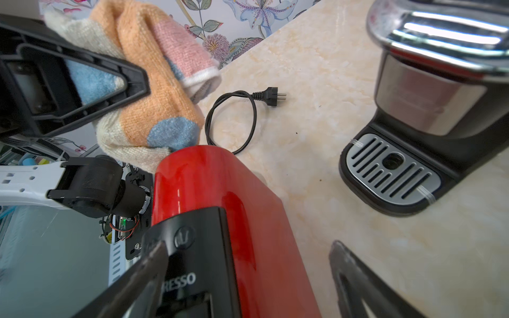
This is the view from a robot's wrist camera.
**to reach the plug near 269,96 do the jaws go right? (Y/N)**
Y

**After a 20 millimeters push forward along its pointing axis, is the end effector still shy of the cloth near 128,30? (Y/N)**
Y

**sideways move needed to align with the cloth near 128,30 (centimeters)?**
My estimate is 6.9 centimeters to the left.

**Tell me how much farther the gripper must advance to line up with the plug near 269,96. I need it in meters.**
I'd say 0.330 meters.

